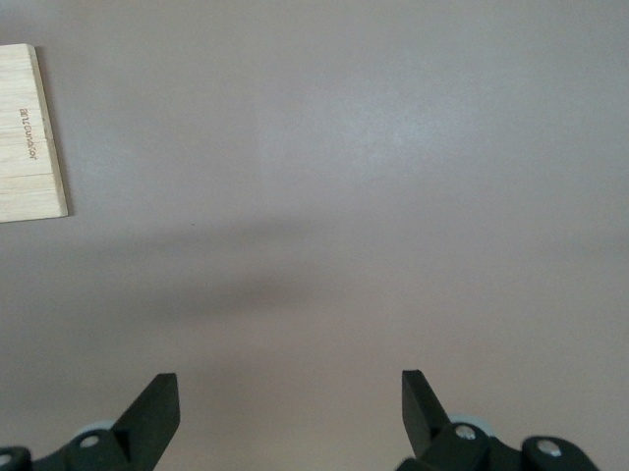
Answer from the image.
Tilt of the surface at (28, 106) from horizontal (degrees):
4
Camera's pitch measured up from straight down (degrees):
10
